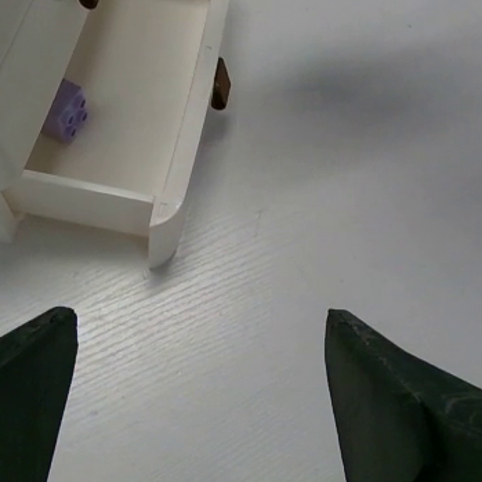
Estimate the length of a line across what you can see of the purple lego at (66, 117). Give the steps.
Physical size ~ 4.0 cm
Edges: (58, 138), (79, 87)
Size in pixels = sqrt((79 - 58)**2 + (138 - 87)**2) = 55 px
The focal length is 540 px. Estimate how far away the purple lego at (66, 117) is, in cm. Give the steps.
Depth = focal length * physical size / size in pixels = 540 * 4.0 / 55 = 39.3 cm
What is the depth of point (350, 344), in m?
0.119
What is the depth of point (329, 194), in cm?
42.6
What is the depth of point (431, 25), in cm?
50.3
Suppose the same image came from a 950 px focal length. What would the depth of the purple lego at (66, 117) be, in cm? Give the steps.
Depth = focal length * physical size / size in pixels = 950 * 4.0 / 55 = 69.1 cm
